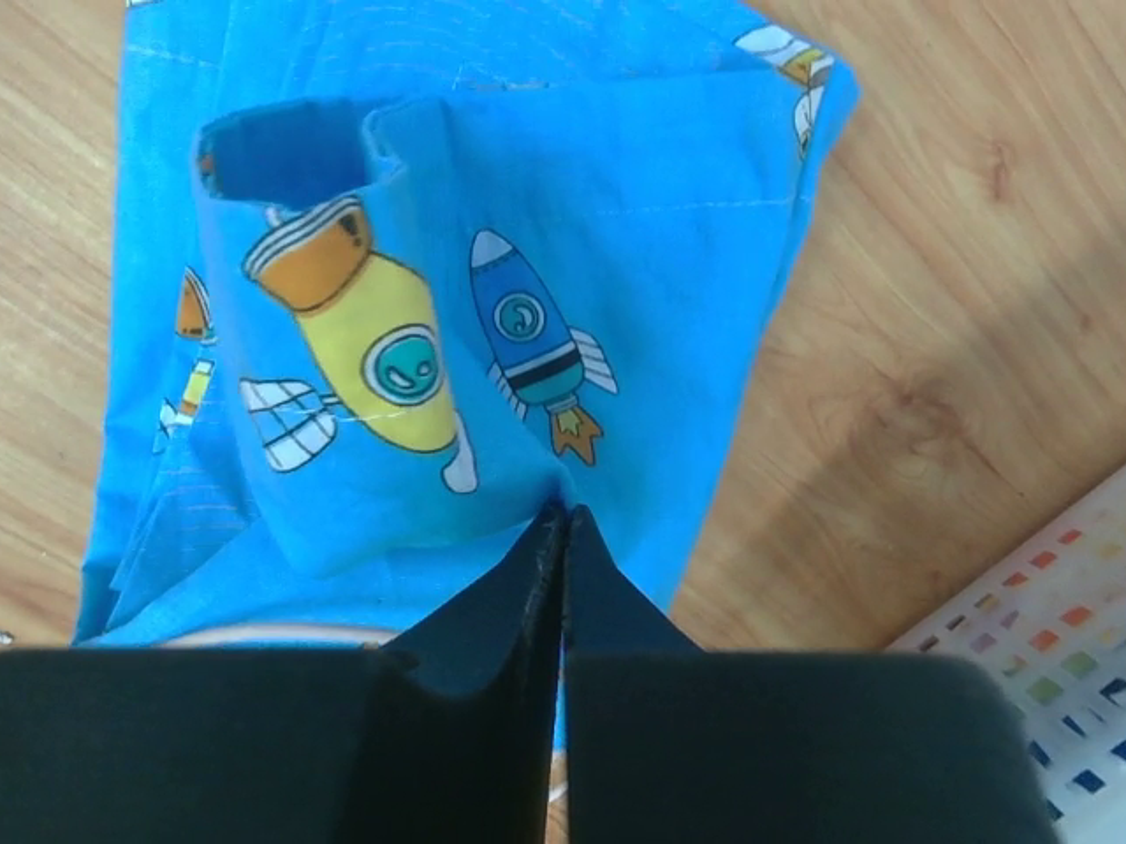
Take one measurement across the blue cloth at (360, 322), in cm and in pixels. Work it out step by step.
Physical span: about 14.8 cm
Opposite edges: (113, 322), (766, 322)
Span in pixels = 766 - 113 = 653 px
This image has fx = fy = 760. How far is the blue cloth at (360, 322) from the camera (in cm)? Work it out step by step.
Depth = focal length * physical span / span in pixels = 760 * 14.8 / 653 = 17.2 cm
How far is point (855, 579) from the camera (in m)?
0.24
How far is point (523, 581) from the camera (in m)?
0.10
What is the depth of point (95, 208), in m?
0.17
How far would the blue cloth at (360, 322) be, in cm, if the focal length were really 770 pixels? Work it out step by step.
Depth = focal length * physical span / span in pixels = 770 * 14.8 / 653 = 17.5 cm
